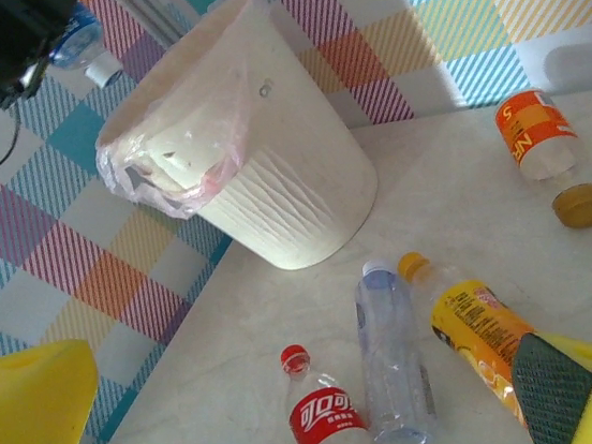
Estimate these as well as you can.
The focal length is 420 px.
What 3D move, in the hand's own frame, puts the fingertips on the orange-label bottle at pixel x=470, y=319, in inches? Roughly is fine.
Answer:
It's 5 in to the right, 6 in down and 7 in forward.
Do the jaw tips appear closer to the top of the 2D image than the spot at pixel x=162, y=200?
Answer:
No.
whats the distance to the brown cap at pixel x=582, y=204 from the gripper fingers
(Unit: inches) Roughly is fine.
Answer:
That's about 14 in.
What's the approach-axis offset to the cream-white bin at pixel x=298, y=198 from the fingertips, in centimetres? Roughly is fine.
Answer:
39 cm.
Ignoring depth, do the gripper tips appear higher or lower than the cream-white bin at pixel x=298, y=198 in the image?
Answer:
In the image, the gripper tips appear lower than the cream-white bin at pixel x=298, y=198.
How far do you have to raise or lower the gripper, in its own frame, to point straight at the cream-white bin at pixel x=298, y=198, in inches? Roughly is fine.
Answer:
The up/down offset of the cream-white bin at pixel x=298, y=198 from the tool axis, in the gripper frame, is 6 in down.
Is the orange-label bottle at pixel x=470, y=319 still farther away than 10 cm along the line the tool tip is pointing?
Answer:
Yes
